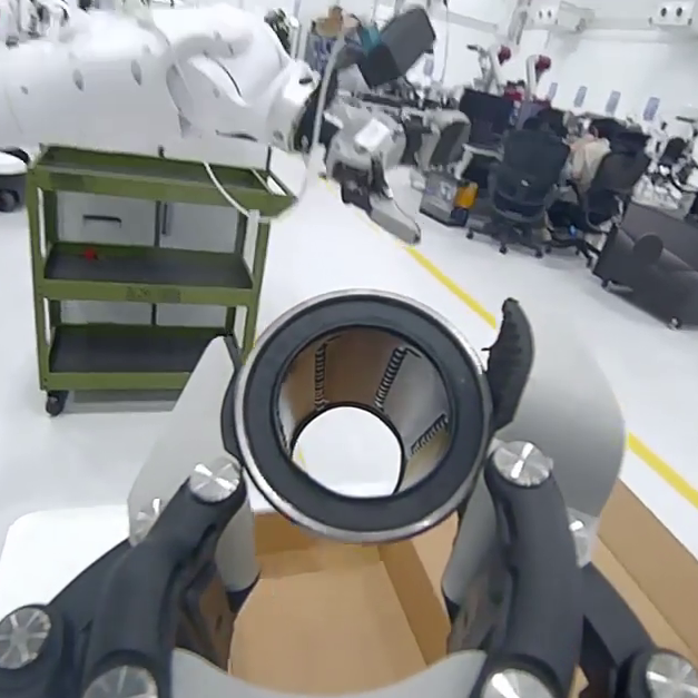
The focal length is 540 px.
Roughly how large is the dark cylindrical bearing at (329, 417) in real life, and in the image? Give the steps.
Real span ≈ 4.8 cm
Edge pixels: (232, 417), (490, 417)
Apparent span = 490 − 232 = 258 px
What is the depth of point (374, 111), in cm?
46.9
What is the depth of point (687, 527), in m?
1.768
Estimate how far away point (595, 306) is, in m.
3.487
